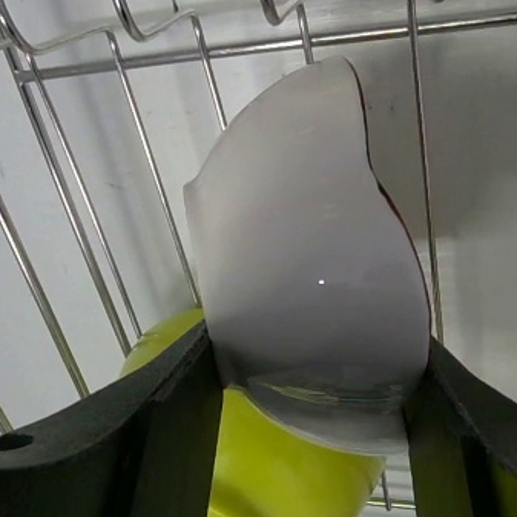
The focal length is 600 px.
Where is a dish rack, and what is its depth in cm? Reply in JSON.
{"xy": [32, 77], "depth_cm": 19.4}
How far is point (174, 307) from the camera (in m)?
0.27
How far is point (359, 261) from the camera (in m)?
0.12
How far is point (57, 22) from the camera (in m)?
0.21
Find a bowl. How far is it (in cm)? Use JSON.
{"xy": [312, 287], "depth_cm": 11.9}
